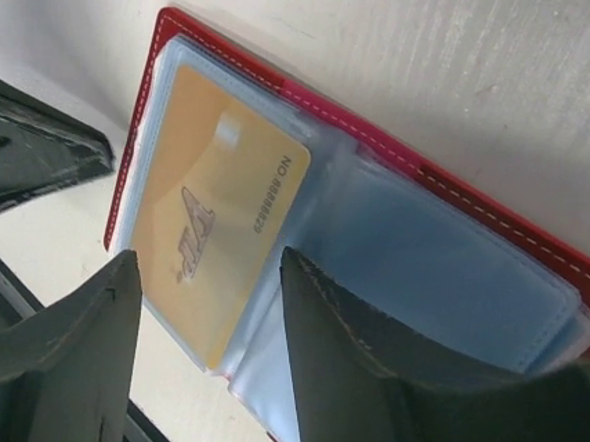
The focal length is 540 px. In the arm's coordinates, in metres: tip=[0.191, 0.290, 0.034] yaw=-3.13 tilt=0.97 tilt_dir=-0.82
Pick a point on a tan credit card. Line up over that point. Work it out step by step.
Tan credit card: pixel (225, 173)
Going straight down, the gripper lands at: (243, 250)
Gap right in the picture ≈ -0.007 m
Gap up in the picture ≈ 0.022 m
Picture right, in the arm's axes = (cos(yaw), sin(yaw)) = (cos(-3.13), sin(-3.13)) = (-1.000, -0.012)
Picture up, in the arm's axes = (-sin(yaw), cos(yaw)) = (0.012, -1.000)
Move = gap right × picture right + gap up × picture up = -0.007 × (-1.000, -0.012) + 0.022 × (0.012, -1.000) = (0.007, -0.022) m
Goal = tip + move = (0.191, 0.290) + (0.007, -0.022) = (0.198, 0.268) m
Length of the move = √(0.007² + (-0.022)²) = 0.023 m
Already lined up (within 0.02 m)? 0.023 ≥ 0.02, so no
